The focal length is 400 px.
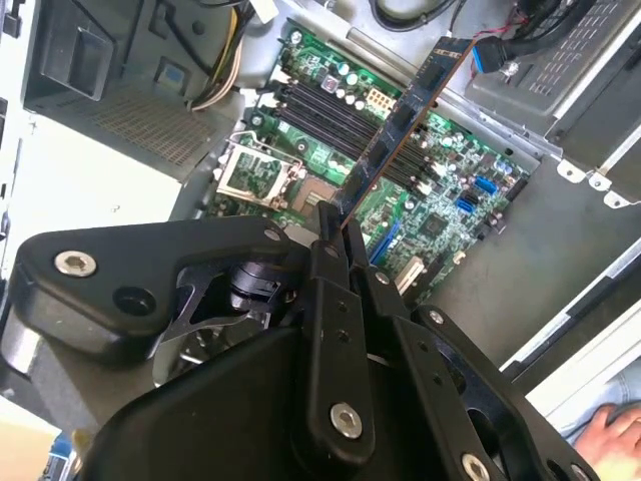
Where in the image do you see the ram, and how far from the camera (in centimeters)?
(410, 103), 14.6 centimeters

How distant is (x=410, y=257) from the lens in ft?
1.309

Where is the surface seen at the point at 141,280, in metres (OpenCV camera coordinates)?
(-0.033, 0.008, 0.074)

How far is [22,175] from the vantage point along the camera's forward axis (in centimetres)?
21.0

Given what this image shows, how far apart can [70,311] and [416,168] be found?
32.0cm

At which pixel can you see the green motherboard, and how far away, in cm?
[441,195], 36.8 cm

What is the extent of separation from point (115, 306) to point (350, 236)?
0.296 feet

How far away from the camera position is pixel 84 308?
0.207ft

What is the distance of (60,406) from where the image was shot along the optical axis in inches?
2.54

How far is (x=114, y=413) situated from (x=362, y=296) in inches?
2.87

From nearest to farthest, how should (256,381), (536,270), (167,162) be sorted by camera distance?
1. (256,381)
2. (167,162)
3. (536,270)

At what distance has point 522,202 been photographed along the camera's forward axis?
0.357 metres

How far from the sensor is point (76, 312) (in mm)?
63

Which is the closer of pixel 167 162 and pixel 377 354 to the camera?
pixel 377 354

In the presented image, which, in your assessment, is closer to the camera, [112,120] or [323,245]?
[323,245]

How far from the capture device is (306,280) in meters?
0.106

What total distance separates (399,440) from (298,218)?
0.317 m

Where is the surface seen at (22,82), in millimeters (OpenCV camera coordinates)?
(-136, -72, 180)

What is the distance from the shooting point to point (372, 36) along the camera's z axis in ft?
1.040
